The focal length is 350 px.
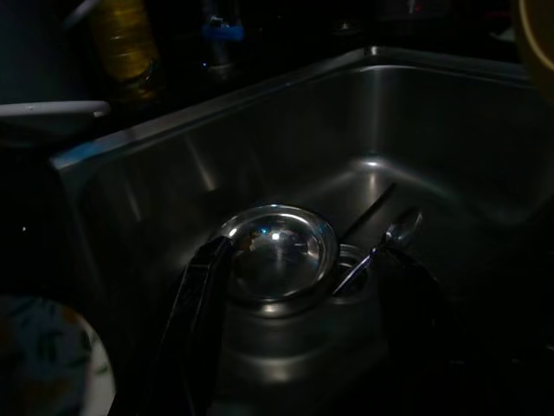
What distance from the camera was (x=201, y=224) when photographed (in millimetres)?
508

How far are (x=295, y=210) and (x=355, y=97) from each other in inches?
8.74

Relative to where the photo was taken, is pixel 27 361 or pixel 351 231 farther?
pixel 351 231

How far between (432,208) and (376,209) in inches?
3.42

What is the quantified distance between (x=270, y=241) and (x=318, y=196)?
0.154 metres

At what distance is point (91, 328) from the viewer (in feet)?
0.513

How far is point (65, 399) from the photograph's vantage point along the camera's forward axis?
13.5 cm

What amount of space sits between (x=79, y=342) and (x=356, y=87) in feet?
1.729

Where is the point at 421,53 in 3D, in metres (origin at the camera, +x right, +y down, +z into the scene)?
(0.224, -0.238, 0.536)

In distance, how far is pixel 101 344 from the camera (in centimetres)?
15.0

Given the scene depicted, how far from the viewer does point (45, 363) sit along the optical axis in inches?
5.86

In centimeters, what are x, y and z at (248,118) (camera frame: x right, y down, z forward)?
(-4.3, -12.4, 49.3)

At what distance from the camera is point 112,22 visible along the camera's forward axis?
1.380 feet

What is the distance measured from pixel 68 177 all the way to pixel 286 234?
270 mm

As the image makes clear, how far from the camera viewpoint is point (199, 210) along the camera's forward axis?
19.67 inches

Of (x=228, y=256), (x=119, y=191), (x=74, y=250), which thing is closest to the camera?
(x=228, y=256)

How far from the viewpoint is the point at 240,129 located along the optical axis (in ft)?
1.613

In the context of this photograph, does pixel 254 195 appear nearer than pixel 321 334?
No

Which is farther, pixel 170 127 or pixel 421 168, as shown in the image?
pixel 421 168

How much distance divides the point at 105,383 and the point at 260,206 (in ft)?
1.233

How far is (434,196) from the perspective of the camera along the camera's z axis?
560mm

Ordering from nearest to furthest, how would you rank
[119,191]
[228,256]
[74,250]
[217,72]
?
[228,256] < [74,250] < [119,191] < [217,72]

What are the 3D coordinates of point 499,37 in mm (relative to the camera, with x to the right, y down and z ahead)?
(294, -223, 456)
